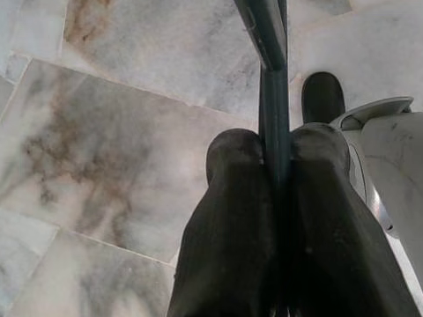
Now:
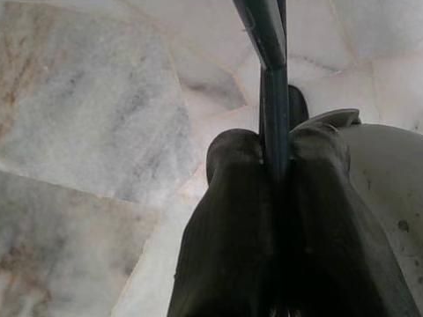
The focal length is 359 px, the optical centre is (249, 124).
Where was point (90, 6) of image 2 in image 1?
out of view
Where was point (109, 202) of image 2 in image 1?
[199, 110]
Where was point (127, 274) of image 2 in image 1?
hidden
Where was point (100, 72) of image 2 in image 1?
out of view
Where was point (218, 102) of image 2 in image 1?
[322, 7]
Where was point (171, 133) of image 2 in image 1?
hidden
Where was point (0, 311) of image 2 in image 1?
[80, 220]
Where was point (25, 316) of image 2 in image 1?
[104, 227]
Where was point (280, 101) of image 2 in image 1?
on the gripper
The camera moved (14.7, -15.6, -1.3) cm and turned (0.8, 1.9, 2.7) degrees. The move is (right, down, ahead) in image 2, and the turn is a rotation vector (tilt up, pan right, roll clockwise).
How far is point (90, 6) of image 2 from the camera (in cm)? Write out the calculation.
Same point in image 1: out of view, so can't triangulate
Depth by eye ≈ 60.7 cm
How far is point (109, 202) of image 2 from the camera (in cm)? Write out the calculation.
Same point in image 1: (199, 110)
Lens distortion: small
Without the rotation = (199, 110) rotated by (-0.8, -1.9, -2.7) degrees = (186, 118)
Shift in y = 118 − 202 = -84 px
Pixels from centre = 118 − 124 = -6 px
Depth = (focal length × move down − pixels from centre × move ahead) / shift = (359 × (-15.6) − (-6) × (-1.3)) / (-84) = (-5600.4 − 7.8) / (-84) = -5608.2 / (-84) = 66.8 cm
